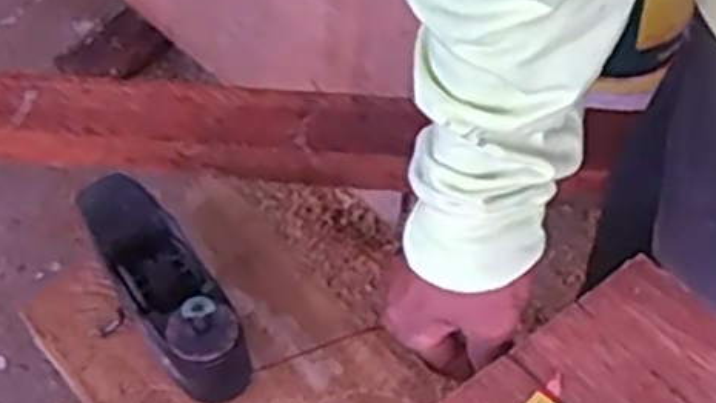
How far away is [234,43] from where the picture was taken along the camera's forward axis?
4.217 feet

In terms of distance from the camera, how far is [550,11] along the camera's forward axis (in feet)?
1.280

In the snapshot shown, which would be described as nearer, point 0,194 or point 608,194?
point 608,194

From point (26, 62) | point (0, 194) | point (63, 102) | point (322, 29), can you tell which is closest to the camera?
point (63, 102)

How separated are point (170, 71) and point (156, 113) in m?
0.827

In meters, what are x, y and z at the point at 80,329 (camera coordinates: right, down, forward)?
(-0.157, 0.073, 0.558)

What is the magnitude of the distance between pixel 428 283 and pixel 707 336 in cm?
15.2

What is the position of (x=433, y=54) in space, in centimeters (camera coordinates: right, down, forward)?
(3.4, -6.7, 45.8)

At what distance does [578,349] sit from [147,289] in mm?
232

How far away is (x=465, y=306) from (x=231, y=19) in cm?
83.7

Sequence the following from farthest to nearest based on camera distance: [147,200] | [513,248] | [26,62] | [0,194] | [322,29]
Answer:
1. [26,62]
2. [0,194]
3. [322,29]
4. [147,200]
5. [513,248]

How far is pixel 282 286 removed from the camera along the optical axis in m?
0.576

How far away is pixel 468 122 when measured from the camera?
0.448 m

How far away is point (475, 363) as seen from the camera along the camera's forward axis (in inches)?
21.68

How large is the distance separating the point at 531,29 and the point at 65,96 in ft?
1.230

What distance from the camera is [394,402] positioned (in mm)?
525

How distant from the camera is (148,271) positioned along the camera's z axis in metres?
0.538

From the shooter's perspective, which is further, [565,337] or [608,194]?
[608,194]

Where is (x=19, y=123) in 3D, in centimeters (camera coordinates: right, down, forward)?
(-22.5, -5.1, 66.0)

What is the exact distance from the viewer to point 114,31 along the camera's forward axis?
1449 millimetres

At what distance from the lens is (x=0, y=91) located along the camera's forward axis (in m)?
0.674

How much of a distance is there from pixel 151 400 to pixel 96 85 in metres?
0.245
